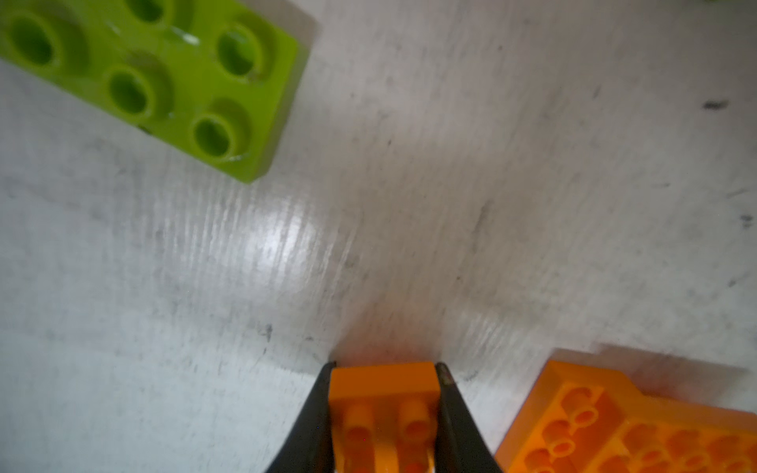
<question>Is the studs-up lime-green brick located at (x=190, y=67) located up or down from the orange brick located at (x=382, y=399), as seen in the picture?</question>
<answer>up</answer>
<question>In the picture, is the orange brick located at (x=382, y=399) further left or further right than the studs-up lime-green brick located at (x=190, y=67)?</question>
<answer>right</answer>
